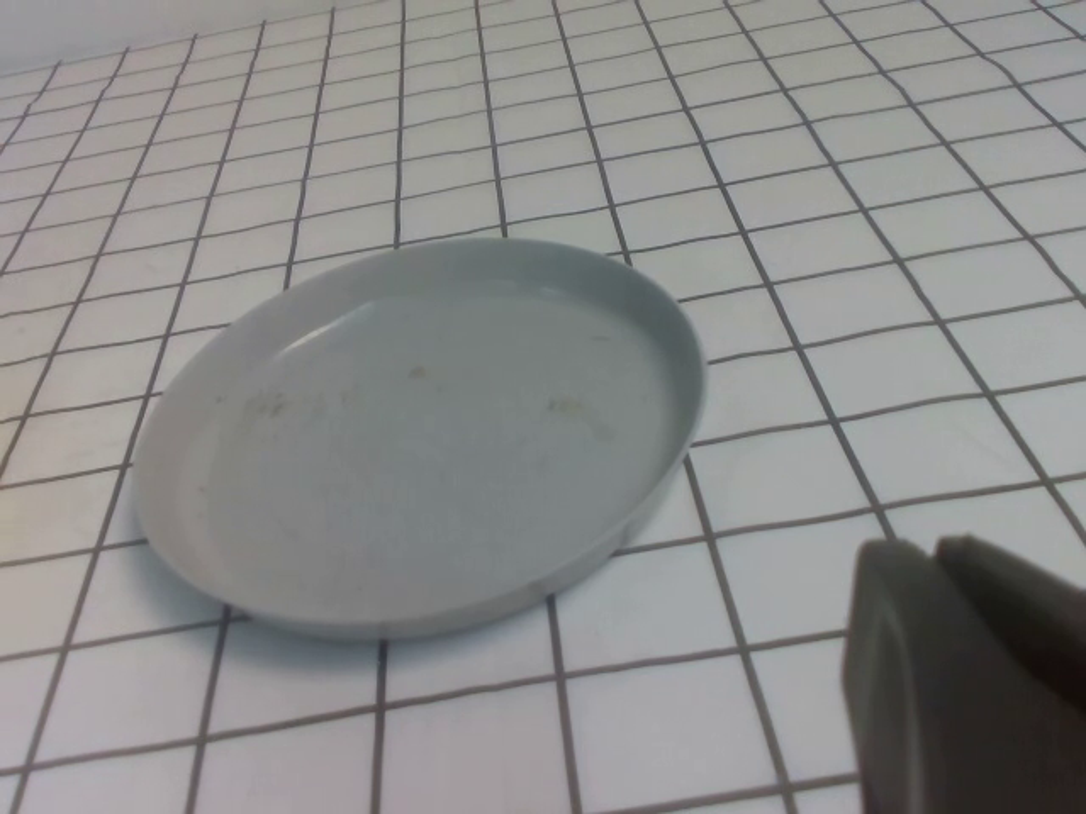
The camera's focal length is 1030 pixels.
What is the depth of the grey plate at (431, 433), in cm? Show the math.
True span ≈ 19.4 cm
Edge pixels: (137, 511), (703, 370)
Apparent span = √((703 − 137)² + (511 − 370)²) = 583 px
Depth = focal length × true span / apparent span = 1030 × 19.4 / 583 = 34.3 cm
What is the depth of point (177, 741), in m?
0.292
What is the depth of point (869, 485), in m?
0.318
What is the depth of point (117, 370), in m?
0.449
